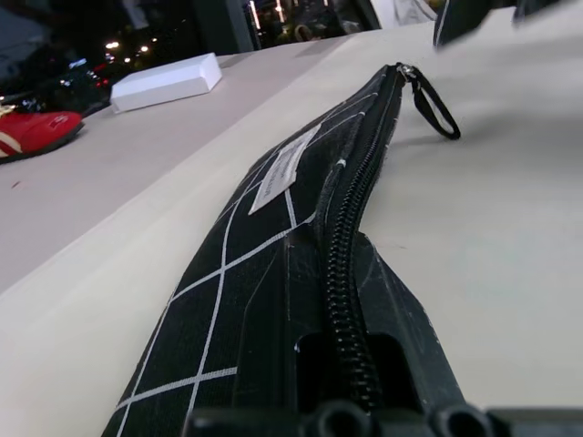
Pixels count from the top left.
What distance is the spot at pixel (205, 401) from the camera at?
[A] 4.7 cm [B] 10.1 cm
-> B
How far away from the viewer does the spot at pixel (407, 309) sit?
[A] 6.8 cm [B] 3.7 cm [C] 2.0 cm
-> A
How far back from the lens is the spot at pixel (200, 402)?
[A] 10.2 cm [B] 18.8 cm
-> A
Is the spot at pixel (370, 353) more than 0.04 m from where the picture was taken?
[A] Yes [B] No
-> A
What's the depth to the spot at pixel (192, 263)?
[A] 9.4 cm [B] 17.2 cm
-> B
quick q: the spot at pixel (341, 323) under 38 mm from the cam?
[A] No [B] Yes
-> A
